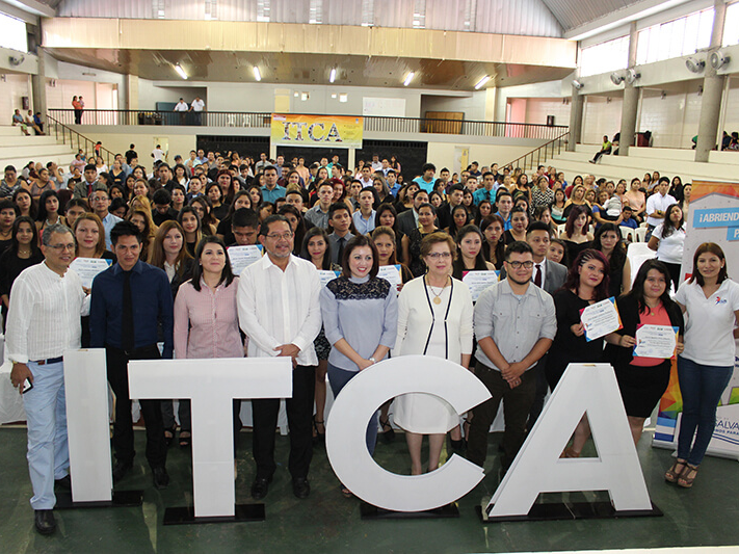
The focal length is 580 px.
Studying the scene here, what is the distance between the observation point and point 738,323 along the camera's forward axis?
404 centimetres

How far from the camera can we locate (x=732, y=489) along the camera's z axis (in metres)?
4.17

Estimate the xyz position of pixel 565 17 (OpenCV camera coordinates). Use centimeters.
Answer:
(810, -1071, 2371)

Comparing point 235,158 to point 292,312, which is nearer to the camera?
point 292,312

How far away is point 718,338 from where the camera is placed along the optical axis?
398cm

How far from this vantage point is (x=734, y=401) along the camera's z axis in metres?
4.58

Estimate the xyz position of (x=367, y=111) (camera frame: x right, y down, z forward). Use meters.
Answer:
(-0.11, -8.41, 29.25)

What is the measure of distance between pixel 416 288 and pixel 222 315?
1.30 metres

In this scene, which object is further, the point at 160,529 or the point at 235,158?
the point at 235,158

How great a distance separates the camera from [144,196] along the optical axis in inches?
254

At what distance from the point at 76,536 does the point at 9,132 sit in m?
22.0

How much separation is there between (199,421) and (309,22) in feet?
76.3

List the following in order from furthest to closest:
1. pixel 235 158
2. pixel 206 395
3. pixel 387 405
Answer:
pixel 235 158 > pixel 387 405 > pixel 206 395

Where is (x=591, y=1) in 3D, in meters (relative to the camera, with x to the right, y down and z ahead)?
(8.39, -10.40, 21.71)

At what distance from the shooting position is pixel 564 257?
17.1 feet

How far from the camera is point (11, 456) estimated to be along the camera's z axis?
4248 mm

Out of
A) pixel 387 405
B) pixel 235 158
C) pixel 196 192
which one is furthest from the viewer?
pixel 235 158

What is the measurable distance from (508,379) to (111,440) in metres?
2.95

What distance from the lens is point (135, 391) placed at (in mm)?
3348

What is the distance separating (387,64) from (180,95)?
42.7 feet

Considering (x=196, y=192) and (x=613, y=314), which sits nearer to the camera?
(x=613, y=314)

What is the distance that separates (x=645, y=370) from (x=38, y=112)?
85.1ft

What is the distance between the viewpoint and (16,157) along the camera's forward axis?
18755mm
